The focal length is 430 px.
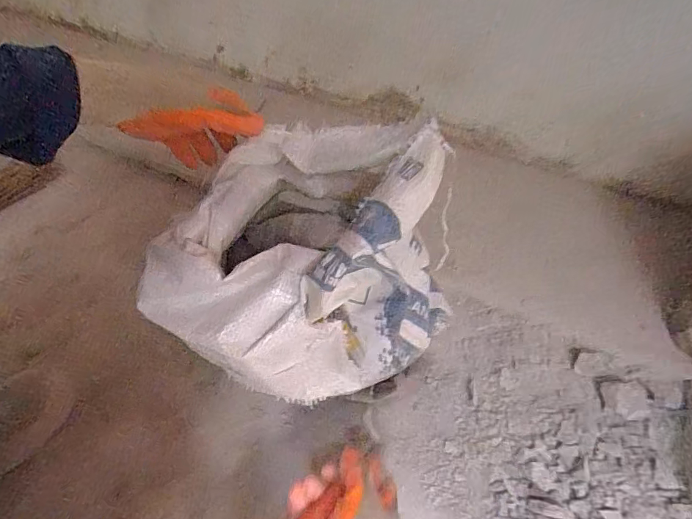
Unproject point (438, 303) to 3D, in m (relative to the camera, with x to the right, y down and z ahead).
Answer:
(0.116, 0.057, 0.563)

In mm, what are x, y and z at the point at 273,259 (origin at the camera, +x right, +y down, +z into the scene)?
(-74, 0, 429)

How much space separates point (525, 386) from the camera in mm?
633

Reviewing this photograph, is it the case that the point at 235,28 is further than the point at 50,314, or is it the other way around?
the point at 235,28

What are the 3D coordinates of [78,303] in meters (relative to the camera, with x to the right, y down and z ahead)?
(-0.457, 0.075, 0.694)

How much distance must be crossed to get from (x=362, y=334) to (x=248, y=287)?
0.417 ft

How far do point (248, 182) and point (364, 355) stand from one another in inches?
8.72

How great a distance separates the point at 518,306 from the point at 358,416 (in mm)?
317

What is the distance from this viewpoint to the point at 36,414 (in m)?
0.527

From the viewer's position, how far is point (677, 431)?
1.971 ft

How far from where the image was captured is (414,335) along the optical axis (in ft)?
1.644

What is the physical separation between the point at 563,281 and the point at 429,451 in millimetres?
371

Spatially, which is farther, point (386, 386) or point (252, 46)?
point (252, 46)

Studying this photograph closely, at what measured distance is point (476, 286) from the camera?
725 mm

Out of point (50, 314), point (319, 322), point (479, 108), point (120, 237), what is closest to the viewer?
point (319, 322)

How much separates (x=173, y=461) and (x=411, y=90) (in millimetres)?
831

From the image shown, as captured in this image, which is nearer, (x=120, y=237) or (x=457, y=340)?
(x=457, y=340)

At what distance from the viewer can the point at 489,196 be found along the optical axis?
0.838 m

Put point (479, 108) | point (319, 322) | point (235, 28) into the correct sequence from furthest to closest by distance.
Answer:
point (235, 28)
point (479, 108)
point (319, 322)

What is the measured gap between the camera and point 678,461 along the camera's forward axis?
0.574m

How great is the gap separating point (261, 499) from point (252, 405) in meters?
0.116

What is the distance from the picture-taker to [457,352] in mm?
666

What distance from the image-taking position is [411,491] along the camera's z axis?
53.2cm
